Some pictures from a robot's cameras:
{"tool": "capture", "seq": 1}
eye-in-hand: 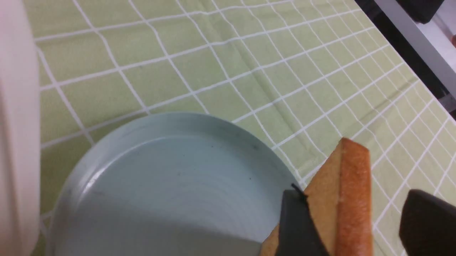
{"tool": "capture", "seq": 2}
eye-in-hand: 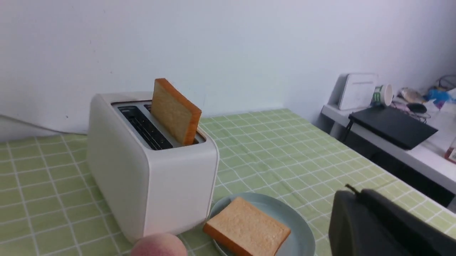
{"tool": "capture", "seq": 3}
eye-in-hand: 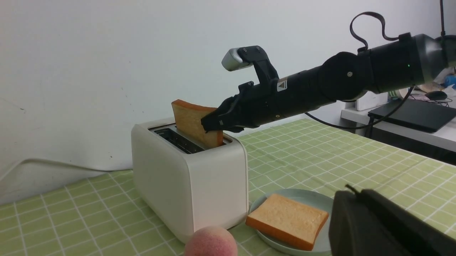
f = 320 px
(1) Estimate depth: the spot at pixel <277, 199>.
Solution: 63.5 centimeters.
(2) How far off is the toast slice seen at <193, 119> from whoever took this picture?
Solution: 55.2 centimeters.
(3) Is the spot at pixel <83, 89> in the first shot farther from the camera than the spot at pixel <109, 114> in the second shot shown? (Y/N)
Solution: N.
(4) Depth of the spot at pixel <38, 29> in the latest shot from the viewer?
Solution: 65.2 centimeters.
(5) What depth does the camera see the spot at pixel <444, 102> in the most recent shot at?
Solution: 138.2 centimeters.
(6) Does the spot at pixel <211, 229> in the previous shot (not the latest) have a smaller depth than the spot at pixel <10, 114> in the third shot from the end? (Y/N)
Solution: N.
